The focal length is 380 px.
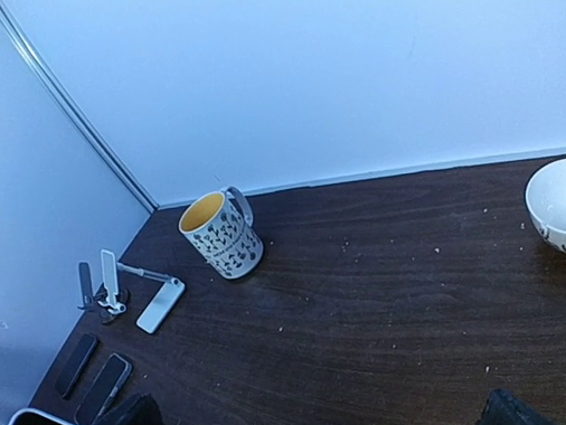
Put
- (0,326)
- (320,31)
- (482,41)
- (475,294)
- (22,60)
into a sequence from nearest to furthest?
(475,294), (482,41), (320,31), (0,326), (22,60)

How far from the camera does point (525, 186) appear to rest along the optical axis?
1.425ft

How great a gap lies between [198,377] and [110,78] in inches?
25.53

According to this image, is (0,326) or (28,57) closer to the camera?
(0,326)

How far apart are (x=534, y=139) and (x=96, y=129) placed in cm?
97.7

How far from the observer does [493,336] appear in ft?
1.067

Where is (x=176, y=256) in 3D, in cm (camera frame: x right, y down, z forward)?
(-22.1, 9.0, 76.2)

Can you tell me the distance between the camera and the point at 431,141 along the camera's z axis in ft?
1.822

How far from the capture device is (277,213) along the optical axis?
2.252 feet

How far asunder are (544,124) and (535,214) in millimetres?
199

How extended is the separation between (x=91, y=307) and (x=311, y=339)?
0.491 m

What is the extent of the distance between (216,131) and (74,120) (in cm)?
44.2

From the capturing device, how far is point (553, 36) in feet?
1.171

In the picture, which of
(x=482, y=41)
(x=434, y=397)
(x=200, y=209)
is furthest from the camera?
(x=200, y=209)

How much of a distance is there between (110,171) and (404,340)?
0.878 meters

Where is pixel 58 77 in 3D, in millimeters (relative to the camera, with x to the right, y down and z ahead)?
(-581, -342, 821)

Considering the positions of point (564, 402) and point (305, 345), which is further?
point (305, 345)

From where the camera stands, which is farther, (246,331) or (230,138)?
(230,138)

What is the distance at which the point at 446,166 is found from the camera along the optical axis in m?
0.556

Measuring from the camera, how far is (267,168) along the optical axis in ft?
2.478

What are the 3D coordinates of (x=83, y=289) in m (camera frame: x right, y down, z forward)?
(-0.421, 0.158, 0.713)

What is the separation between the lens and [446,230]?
45.7 centimetres

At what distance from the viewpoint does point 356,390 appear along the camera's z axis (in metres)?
0.365
